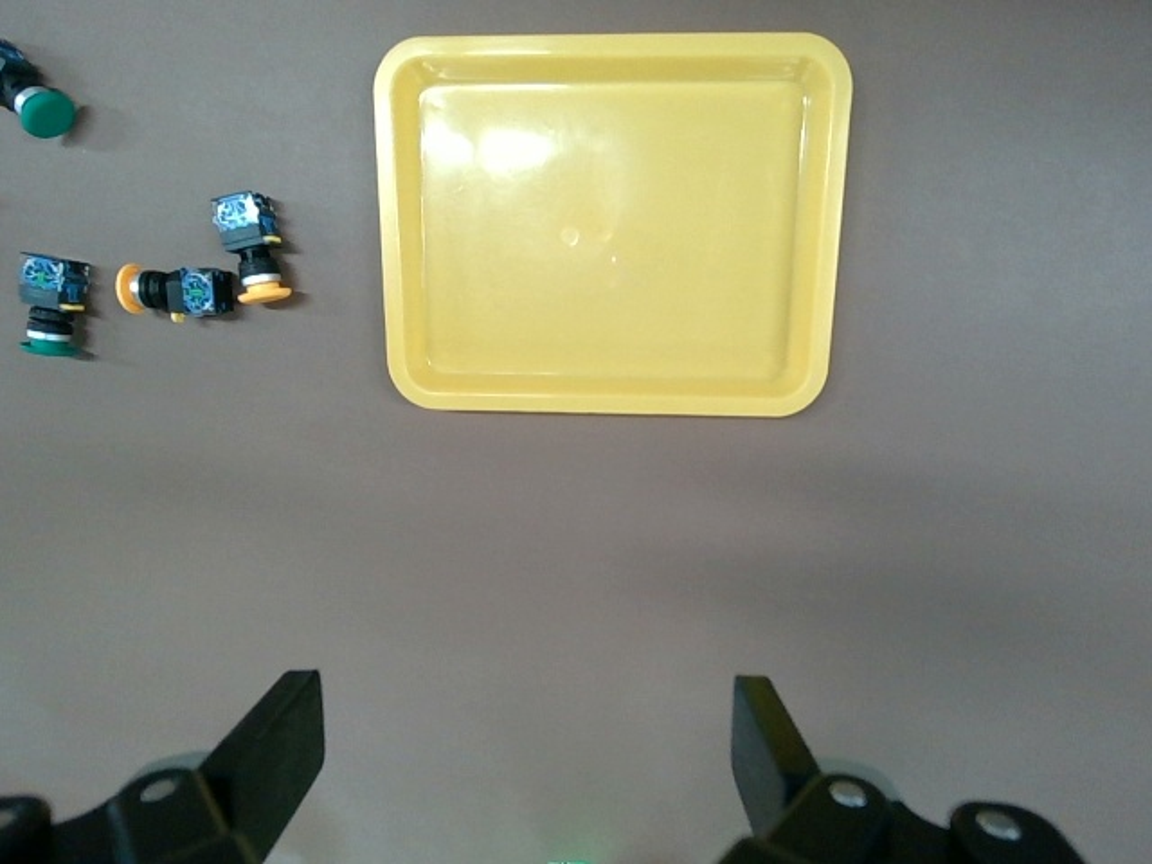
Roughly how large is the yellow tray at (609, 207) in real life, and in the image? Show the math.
True span ≈ 33.3 cm
Edges: (382, 225), (839, 225)
Apparent span = 839 − 382 = 457 px
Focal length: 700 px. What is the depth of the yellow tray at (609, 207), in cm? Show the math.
Distance = focal length × true span ÷ apparent span = 700 × 33.3 ÷ 457 = 51.0 cm
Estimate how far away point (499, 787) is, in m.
0.639
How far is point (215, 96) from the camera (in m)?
0.531
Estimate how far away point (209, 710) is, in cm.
64.6
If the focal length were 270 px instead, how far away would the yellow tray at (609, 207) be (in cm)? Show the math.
Distance = focal length × true span ÷ apparent span = 270 × 33.3 ÷ 457 = 19.7 cm
